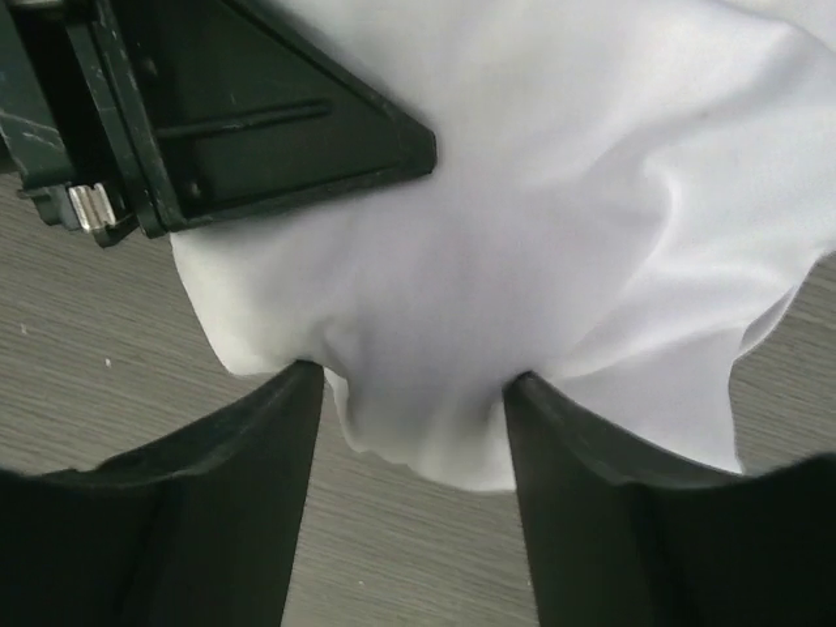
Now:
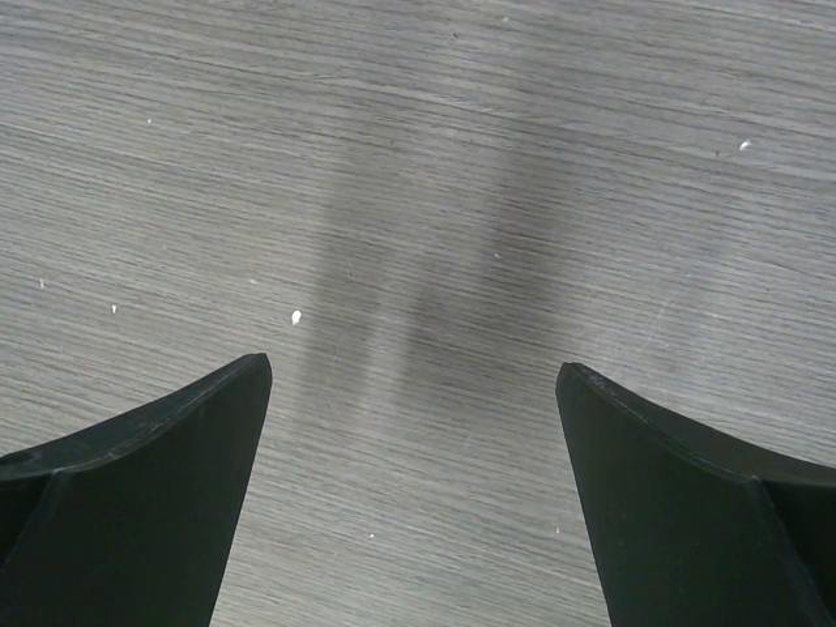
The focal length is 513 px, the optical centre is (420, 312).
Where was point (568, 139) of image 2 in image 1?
hidden
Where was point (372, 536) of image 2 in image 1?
[361, 583]
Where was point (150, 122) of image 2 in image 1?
hidden
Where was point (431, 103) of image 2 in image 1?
hidden
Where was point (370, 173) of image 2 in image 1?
hidden
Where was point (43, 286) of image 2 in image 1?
[26, 332]
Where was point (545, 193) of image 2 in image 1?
hidden
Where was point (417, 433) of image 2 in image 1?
[413, 498]
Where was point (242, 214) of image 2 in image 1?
hidden
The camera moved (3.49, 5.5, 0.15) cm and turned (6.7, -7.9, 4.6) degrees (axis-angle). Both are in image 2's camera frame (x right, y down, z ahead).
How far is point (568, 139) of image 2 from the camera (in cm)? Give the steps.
In image 1: hidden, so can't triangulate
Depth ≈ 18.0 cm
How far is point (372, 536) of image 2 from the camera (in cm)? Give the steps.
In image 1: (361, 583)
Lens distortion: small
With the camera's turn undone = (361, 583) rotated by (-6.7, 7.9, -4.6) degrees = (456, 665)
Shift in y = 665 - 536 = 129 px
Pixels from centre = 665 - 312 = 353 px
Depth = (focal length · move down - pixels from centre · move ahead) / shift = (513 · 5.5 - 353 · 0.15) / 129 = (2821.5 - 52.95) / 129 = 2768.55 / 129 = 21.5 cm
